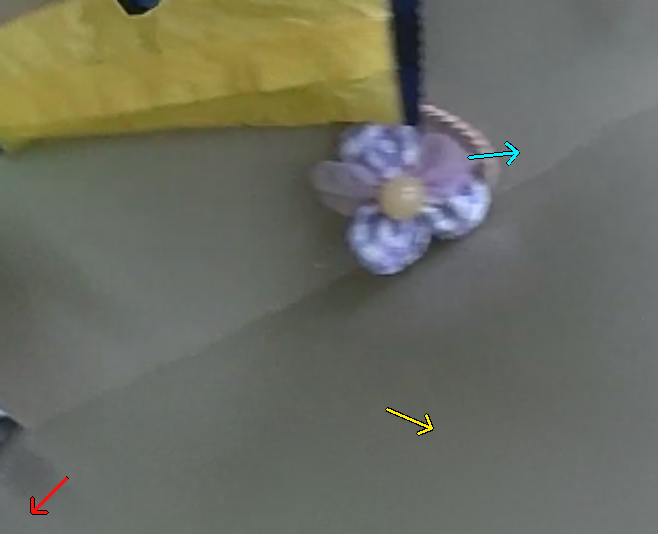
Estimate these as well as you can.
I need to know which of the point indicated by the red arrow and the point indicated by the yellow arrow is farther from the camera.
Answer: the point indicated by the red arrow
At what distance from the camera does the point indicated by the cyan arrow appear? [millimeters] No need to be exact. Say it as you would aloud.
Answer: one hundred sixty-three millimetres
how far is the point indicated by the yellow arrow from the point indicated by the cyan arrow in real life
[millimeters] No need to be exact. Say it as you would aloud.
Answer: seventy-seven millimetres
